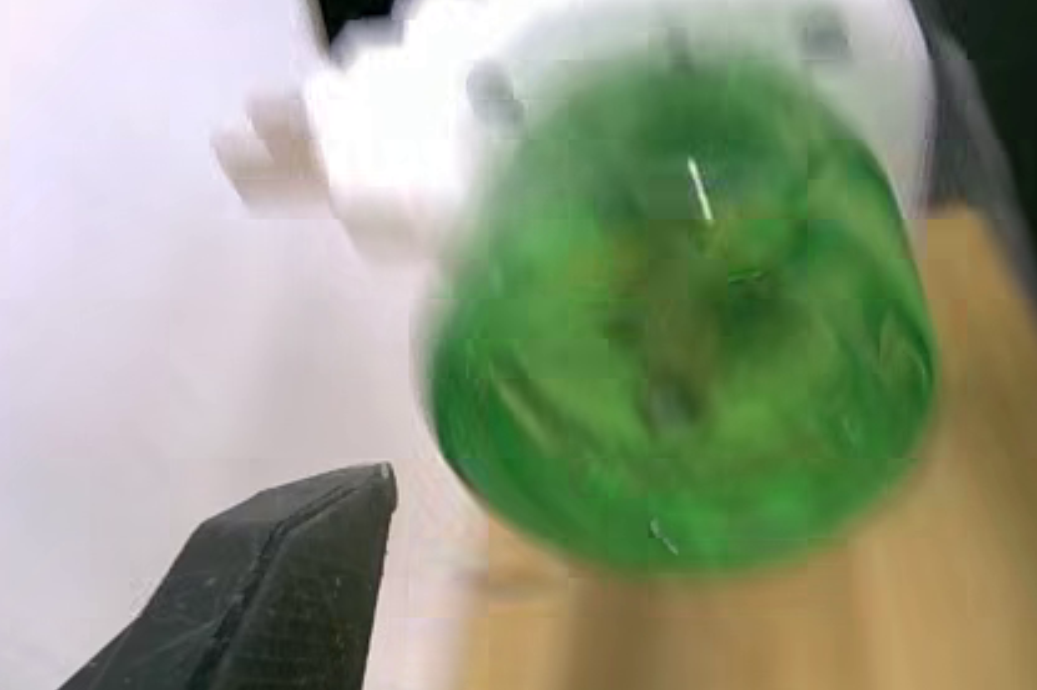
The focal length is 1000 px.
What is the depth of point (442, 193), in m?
0.117
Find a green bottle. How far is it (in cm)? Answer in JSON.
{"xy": [684, 357], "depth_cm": 9.8}
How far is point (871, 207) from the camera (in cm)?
9.5
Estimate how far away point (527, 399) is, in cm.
10.0
